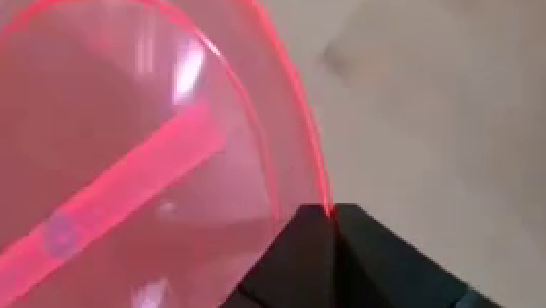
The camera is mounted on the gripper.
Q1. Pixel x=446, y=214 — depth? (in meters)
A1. 0.224m

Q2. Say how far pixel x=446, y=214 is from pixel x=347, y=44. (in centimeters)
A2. 6.8cm

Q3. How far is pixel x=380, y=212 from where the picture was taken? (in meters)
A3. 0.224m

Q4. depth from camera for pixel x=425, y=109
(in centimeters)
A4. 23.1cm

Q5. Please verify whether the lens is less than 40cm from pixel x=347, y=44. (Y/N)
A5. Y

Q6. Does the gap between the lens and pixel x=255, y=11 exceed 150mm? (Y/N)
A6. Y

